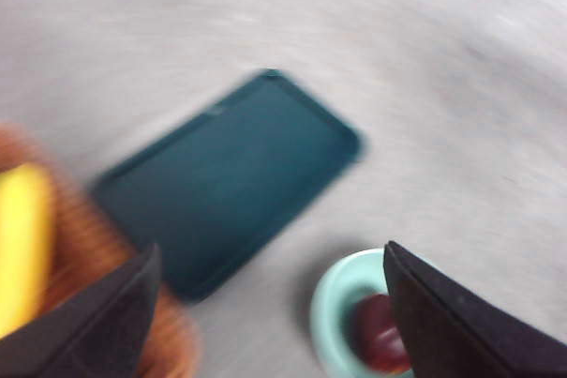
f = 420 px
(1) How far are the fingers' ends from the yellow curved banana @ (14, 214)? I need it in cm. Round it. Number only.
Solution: 30
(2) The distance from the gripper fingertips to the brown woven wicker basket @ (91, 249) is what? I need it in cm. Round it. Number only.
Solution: 27
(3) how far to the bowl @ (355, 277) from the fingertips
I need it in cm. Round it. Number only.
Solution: 28
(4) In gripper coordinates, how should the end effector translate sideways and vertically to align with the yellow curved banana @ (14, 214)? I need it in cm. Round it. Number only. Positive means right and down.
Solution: -21, 9
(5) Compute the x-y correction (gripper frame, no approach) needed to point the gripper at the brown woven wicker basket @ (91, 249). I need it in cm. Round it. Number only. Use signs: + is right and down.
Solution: -15, 12
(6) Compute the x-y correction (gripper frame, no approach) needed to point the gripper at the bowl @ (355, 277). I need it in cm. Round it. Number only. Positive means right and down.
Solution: 7, 16
